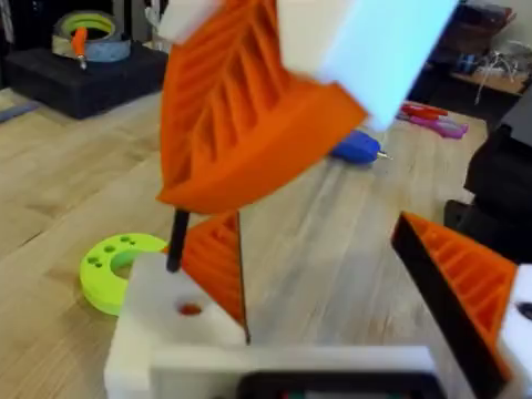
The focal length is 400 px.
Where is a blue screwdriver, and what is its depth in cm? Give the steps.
Location: (357, 150)
Opposite edges: (358, 163), (367, 134)
Apparent span = √((367 − 358)² + (163 − 134)²) = 30 px
Physical span ≈ 4.3 cm
Depth = focal length × physical span ÷ apparent span = 400 × 4.3 ÷ 30 = 57.3 cm
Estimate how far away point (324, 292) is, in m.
0.389
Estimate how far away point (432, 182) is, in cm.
59.0
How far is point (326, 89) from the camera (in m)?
0.084
